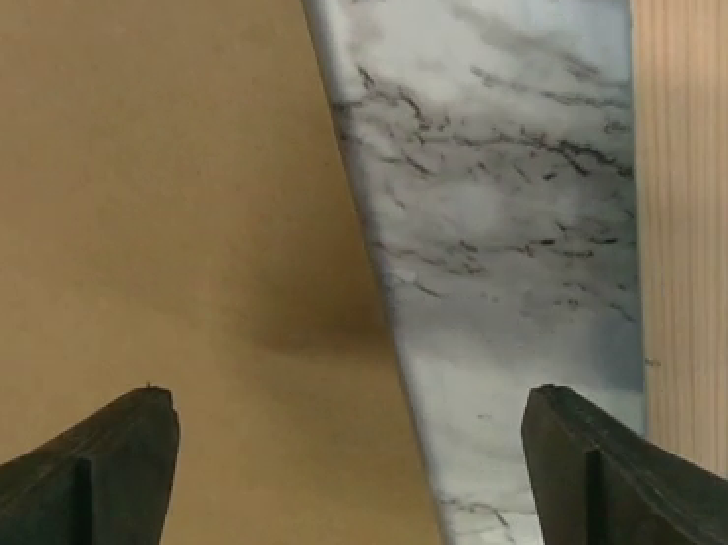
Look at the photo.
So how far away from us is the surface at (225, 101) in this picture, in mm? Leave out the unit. 148
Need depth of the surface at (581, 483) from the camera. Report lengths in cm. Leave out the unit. 11.2
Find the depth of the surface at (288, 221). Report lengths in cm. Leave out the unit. 15.8
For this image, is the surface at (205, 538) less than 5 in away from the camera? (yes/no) no
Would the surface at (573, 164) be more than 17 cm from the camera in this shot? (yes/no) no
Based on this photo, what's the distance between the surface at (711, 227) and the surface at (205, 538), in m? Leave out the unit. 0.160
